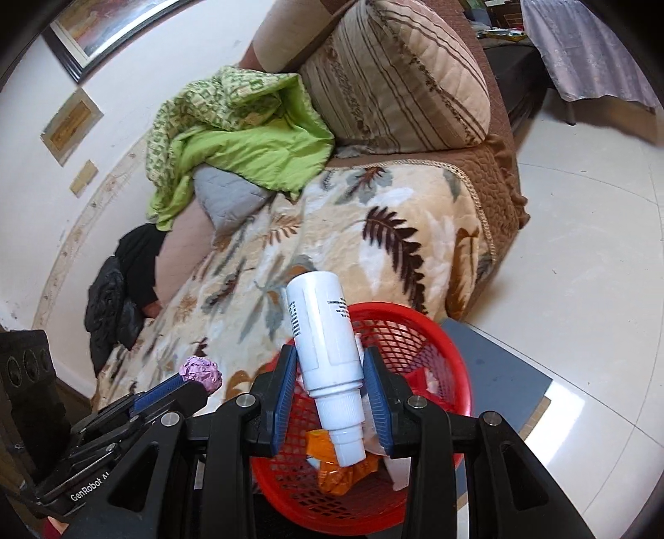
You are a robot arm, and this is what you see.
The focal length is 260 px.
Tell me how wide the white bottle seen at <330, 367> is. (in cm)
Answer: 2.7
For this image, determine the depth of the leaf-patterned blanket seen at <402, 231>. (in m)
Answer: 0.309
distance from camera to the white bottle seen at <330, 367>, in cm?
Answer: 11.0
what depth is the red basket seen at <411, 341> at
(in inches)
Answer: 8.5
